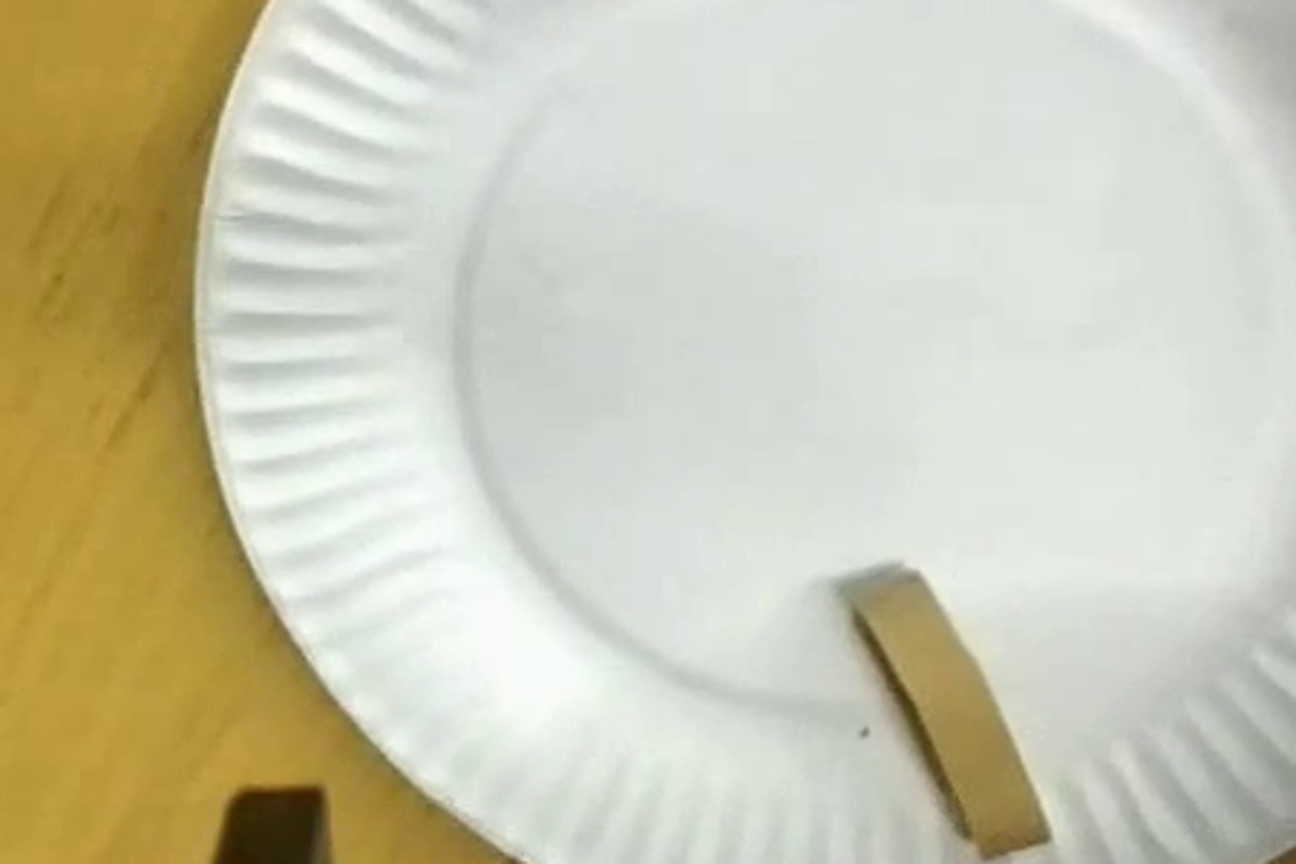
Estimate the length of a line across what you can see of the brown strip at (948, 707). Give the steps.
Physical size ≈ 5.6 cm
Opposite edges: (880, 572), (1020, 849)
Size in the image = sqrt((1020 - 880)^2 + (849 - 572)^2) = 310 px
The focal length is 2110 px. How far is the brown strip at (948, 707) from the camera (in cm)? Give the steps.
Distance = focal length * physical size / size in the image = 2110 * 5.6 / 310 = 38.1 cm
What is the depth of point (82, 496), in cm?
39.6
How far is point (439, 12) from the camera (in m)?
0.335
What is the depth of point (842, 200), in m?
0.342
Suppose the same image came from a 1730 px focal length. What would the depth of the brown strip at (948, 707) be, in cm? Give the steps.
Distance = focal length * physical size / size in the image = 1730 * 5.6 / 310 = 31.3 cm
